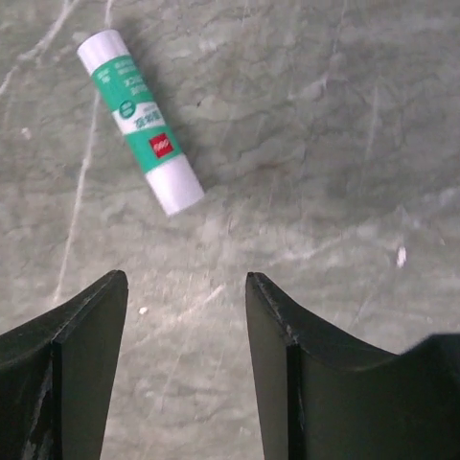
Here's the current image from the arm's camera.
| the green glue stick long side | 8.0 cm |
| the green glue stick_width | 1.8 cm |
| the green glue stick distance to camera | 17.1 cm |
